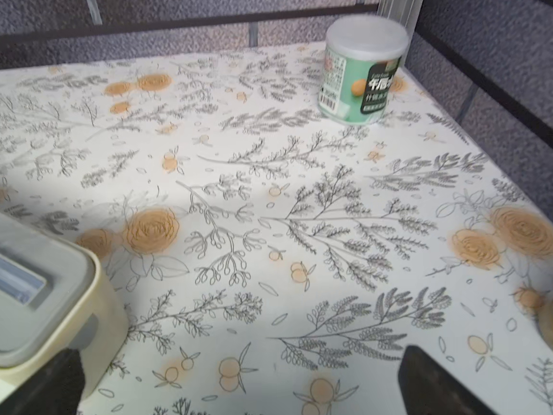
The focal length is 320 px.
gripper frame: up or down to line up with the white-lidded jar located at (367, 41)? up
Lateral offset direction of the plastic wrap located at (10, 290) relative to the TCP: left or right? left
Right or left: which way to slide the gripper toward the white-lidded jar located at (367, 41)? right
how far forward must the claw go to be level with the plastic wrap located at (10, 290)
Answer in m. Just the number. 0.042
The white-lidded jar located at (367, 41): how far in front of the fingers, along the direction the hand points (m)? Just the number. 0.227
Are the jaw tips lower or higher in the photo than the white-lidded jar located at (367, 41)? lower
